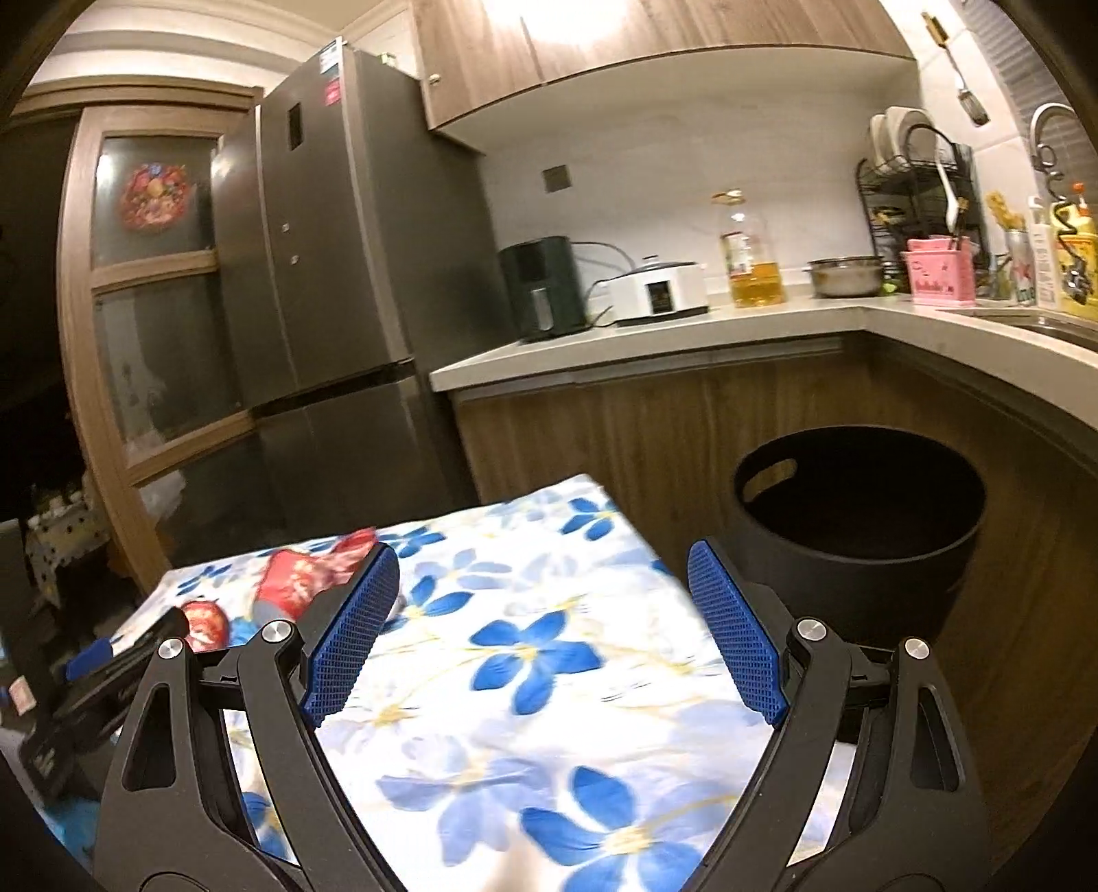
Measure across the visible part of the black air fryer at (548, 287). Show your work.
Actual size ≈ 21.1 cm
Opposite edges: (509, 297), (579, 280)
Apparent size = √((579 − 509)² + (297 − 280)²) = 72 px
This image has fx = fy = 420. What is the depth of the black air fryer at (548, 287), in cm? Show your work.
Distance from the camera = focal length × actual size ÷ apparent size = 420 × 21.1 ÷ 72 = 123.1 cm
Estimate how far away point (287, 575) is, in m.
0.332
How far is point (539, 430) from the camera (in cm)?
94.9
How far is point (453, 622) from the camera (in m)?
0.311
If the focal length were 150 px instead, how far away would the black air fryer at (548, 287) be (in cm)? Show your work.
Distance from the camera = focal length × actual size ÷ apparent size = 150 × 21.1 ÷ 72 = 44.0 cm
